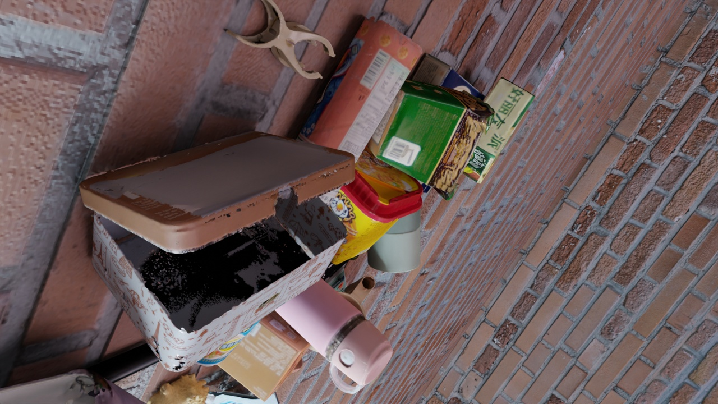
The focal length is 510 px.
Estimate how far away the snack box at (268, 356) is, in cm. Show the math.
Opposite edges: (292, 329), (241, 384)
Real span across the line of sight ≈ 9.6 cm
Apparent span = √((292 - 241)² + (384 - 329)²) = 75 px
Depth = focal length × real span / apparent span = 510 × 9.6 / 75 = 65.3 cm
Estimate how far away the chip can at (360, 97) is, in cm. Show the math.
Opposite edges: (396, 30), (326, 147)
Real span across the line of sight ≈ 14.3 cm
Apparent span = √((396 - 326)² + (147 - 30)²) = 136 px
Depth = focal length × real span / apparent span = 510 × 14.3 / 136 = 53.6 cm
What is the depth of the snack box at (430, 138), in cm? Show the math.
Opposite edges: (465, 92), (416, 179)
Real span across the line of sight ≈ 11.7 cm
Apparent span = √((465 - 416)² + (179 - 92)²) = 100 px
Depth = focal length × real span / apparent span = 510 × 11.7 / 100 = 59.7 cm
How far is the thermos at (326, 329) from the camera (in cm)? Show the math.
Opposite edges: (303, 290), (375, 379)
Real span across the line of sight ≈ 13.5 cm
Apparent span = √((375 - 303)² + (379 - 290)²) = 114 px
Depth = focal length × real span / apparent span = 510 × 13.5 / 114 = 60.4 cm
